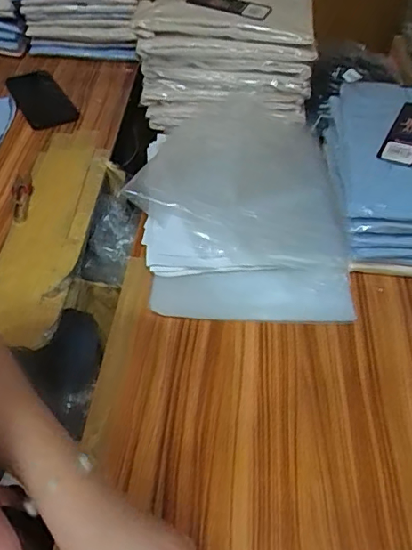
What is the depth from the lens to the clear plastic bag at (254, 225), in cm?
66.7
